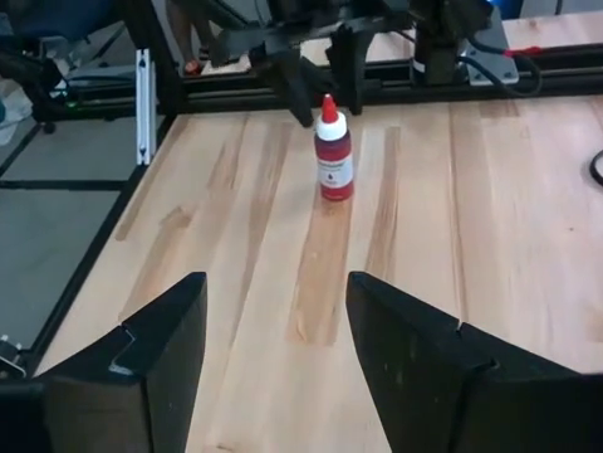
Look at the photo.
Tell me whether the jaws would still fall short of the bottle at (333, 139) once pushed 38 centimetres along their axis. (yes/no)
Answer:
no
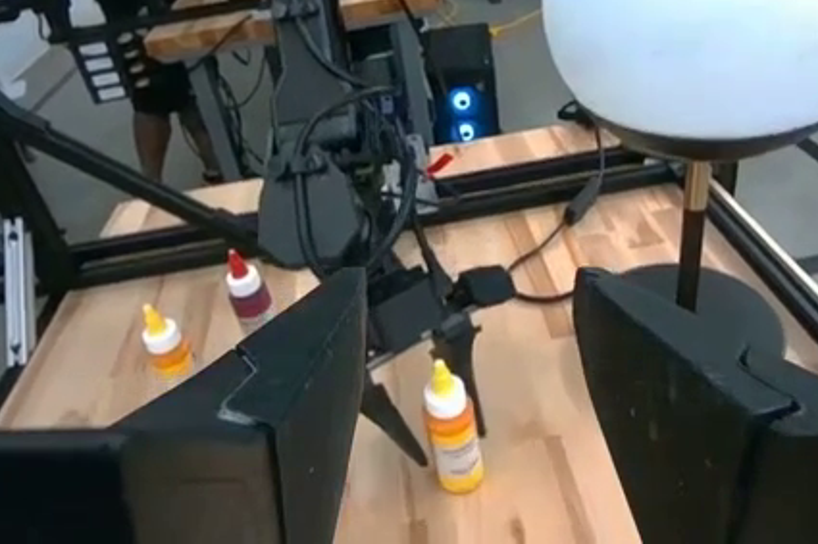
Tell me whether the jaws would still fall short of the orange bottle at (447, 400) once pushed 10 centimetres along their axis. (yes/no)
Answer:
yes
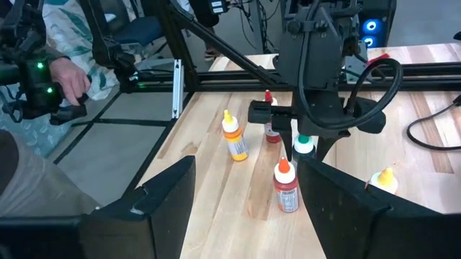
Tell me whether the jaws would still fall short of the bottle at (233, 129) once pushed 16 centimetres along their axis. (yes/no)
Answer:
yes
